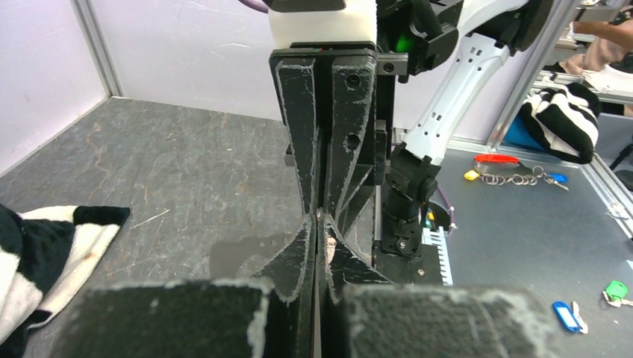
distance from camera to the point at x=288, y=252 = 10 cm
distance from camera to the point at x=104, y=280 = 47 cm
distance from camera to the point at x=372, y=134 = 20 cm
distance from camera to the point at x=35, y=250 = 42 cm
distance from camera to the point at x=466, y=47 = 46 cm
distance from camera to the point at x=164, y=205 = 58 cm
